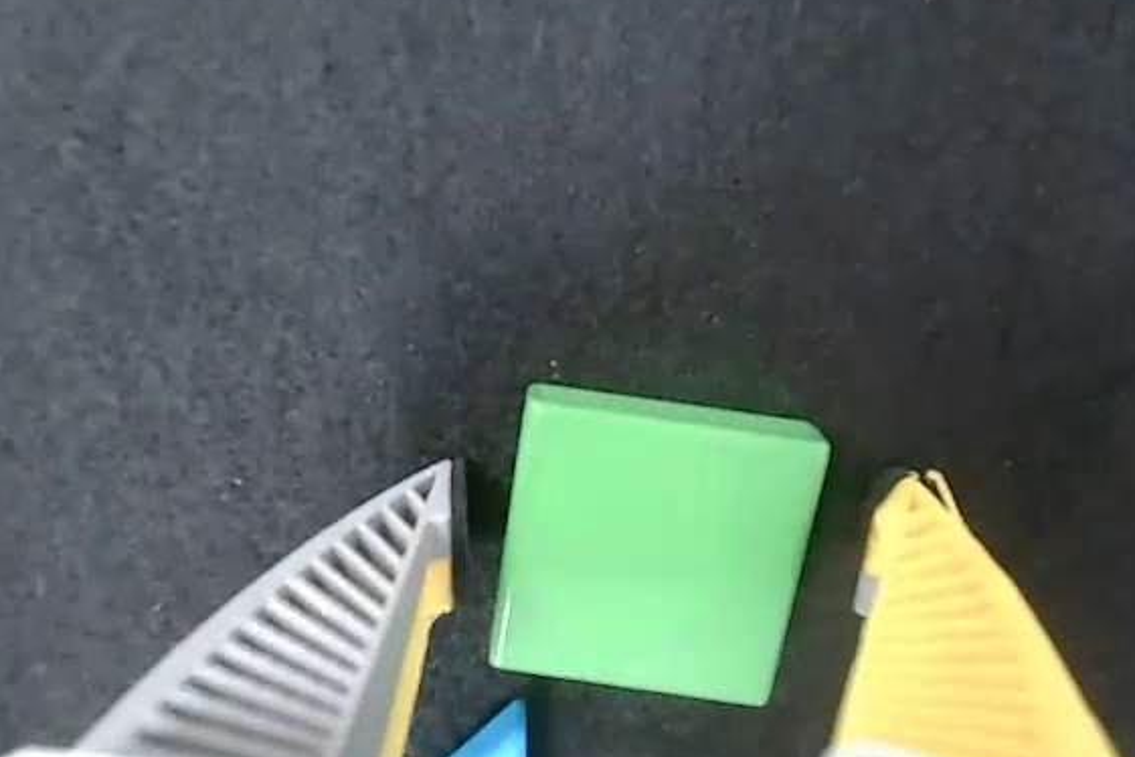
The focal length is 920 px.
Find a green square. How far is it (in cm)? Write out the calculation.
Pixel: (660, 517)
Edge pixels: (509, 525), (800, 566)
Size in pixels = sqrt((800 - 509)^2 + (566 - 525)^2) = 294 px
Actual size: about 3.8 cm
Distance = focal length * actual size / size in pixels = 920 * 3.8 / 294 = 11.9 cm
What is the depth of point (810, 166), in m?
0.118
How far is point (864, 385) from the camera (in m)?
0.126
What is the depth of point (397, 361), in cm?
12.8
